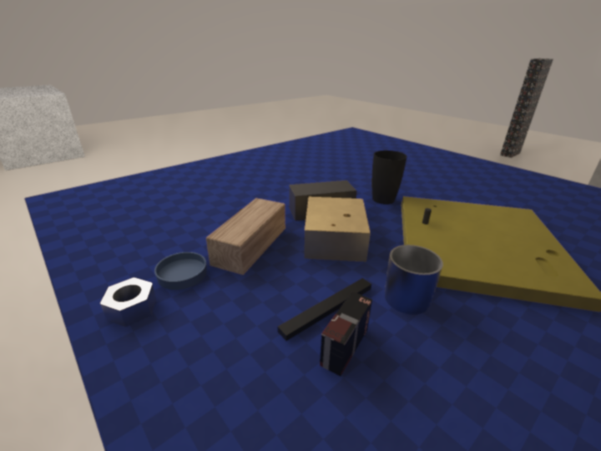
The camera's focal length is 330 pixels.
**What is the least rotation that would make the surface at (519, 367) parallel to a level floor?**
roughly 0 deg

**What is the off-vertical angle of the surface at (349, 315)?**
roughly 90 deg

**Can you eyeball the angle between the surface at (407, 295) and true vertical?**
roughly 2 deg

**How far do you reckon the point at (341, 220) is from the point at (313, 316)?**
roughly 13.1 centimetres

